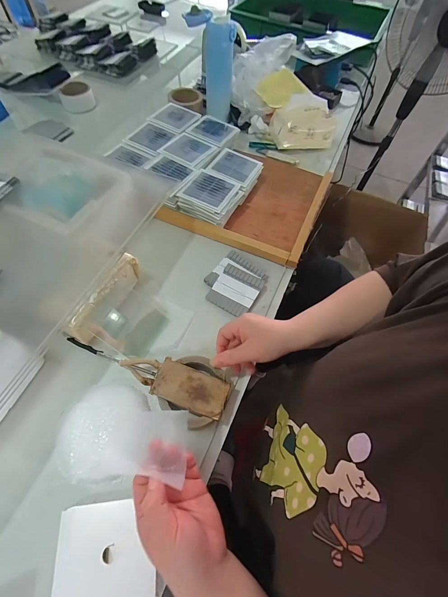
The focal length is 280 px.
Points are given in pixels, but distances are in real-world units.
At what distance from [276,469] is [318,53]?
114.0cm

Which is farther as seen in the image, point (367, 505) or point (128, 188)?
point (128, 188)

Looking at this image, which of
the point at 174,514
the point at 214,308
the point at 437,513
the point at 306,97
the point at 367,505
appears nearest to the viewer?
the point at 437,513

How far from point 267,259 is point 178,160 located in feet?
0.96

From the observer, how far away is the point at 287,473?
0.29m

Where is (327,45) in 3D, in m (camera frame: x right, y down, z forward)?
(0.335, -0.822, 0.900)

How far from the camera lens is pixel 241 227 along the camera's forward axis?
0.57m

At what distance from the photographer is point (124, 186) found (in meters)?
0.50

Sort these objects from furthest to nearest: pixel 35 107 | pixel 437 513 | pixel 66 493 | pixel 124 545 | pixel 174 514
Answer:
pixel 35 107
pixel 66 493
pixel 124 545
pixel 174 514
pixel 437 513

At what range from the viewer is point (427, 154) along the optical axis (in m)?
1.78

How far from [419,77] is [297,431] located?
5.038ft

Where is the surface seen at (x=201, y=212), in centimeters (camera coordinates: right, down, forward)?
(-4.4, -17.1, 55.0)

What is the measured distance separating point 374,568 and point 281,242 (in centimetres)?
47.1

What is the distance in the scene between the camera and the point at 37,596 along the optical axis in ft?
0.99

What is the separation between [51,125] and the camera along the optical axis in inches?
30.11

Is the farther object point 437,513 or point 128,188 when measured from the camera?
point 128,188

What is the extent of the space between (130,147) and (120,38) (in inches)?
31.07

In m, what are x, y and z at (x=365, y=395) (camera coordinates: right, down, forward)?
(0.130, 0.090, 0.256)

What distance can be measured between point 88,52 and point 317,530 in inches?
54.68

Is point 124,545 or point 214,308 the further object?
point 214,308

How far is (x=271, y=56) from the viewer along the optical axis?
65.1 cm

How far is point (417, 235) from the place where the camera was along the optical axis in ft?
3.65

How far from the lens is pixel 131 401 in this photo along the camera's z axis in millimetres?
389
